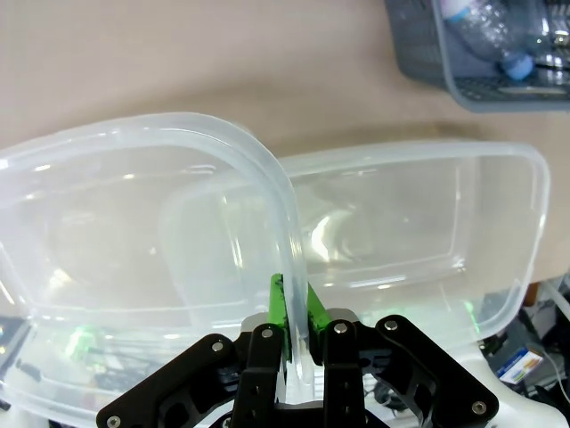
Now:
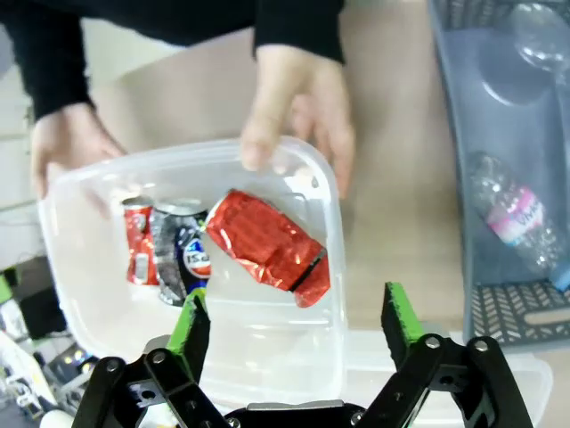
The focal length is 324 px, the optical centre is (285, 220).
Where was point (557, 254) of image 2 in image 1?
[507, 38]
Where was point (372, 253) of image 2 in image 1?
[284, 50]
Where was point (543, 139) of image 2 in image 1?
out of view
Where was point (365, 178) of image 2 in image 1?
out of view
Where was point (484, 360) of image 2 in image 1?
on the gripper
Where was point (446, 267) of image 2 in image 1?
[380, 60]
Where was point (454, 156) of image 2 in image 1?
out of view
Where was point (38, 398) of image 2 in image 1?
out of view
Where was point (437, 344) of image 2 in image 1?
on the gripper
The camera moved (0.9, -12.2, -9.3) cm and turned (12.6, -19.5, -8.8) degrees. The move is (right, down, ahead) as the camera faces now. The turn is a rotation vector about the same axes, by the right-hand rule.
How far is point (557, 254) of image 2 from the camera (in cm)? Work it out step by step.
Match in image 1: (507, 38)
Lens distortion: too large to triangulate
Depth ≈ 25.1 cm
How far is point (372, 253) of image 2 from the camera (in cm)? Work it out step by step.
Match in image 1: (284, 50)
Lens distortion: too large to triangulate
Depth ≈ 36.3 cm
